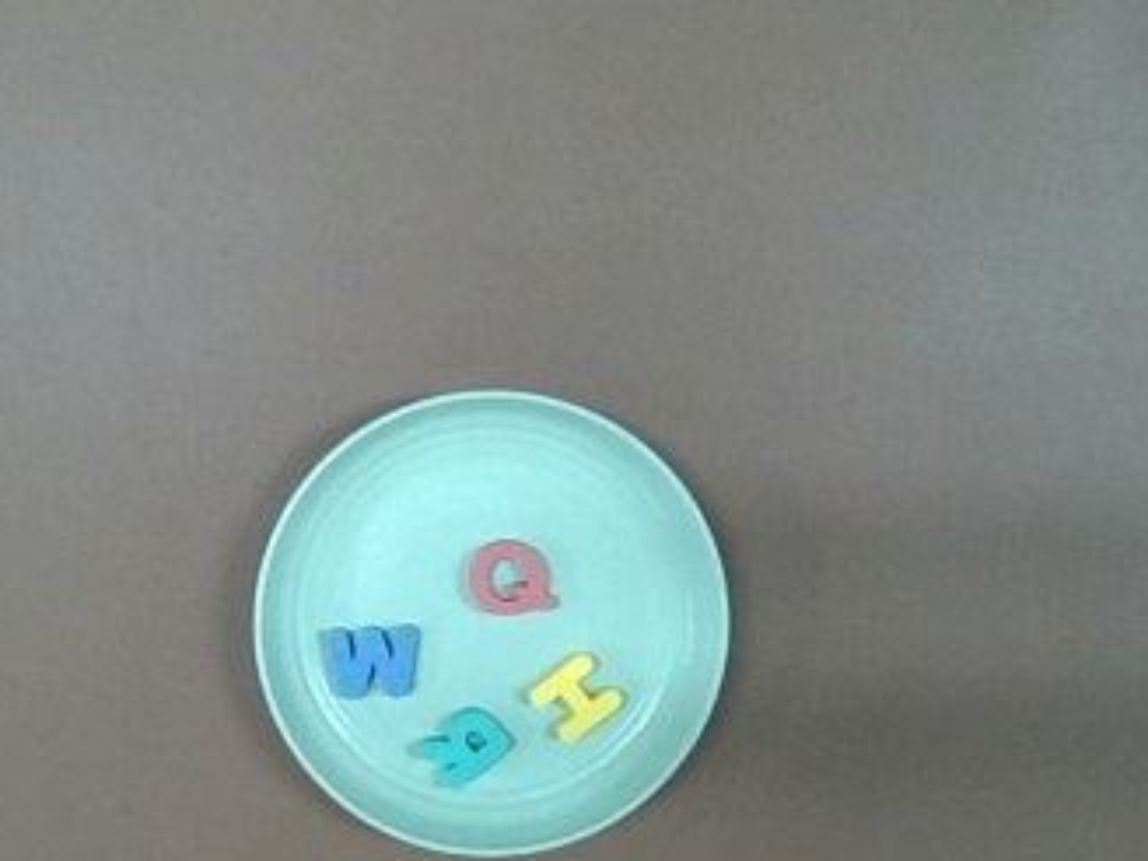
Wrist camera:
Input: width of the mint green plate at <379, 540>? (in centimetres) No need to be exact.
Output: Somewhere near 20 centimetres.
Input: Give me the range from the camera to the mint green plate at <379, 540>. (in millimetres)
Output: Looks like 591 millimetres.
